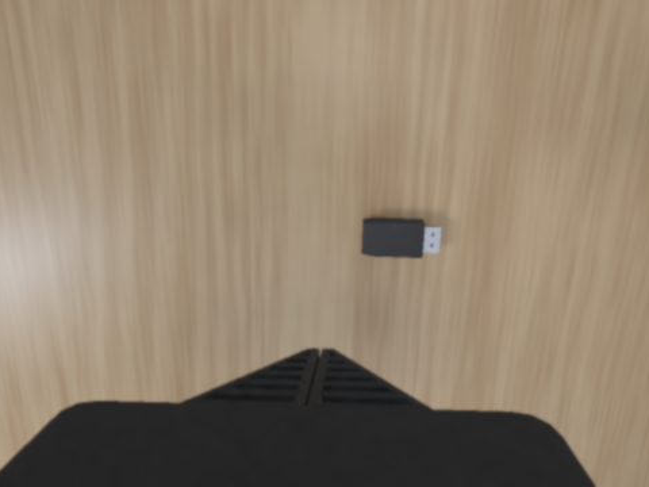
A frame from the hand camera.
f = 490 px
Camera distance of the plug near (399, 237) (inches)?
10.0 in
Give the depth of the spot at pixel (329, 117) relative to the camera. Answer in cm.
24.8 cm
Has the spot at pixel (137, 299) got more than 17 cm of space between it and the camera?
Yes
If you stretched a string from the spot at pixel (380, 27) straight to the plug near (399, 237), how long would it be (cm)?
10.4 cm
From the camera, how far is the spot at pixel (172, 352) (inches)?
11.5 in
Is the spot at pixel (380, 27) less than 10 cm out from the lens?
No
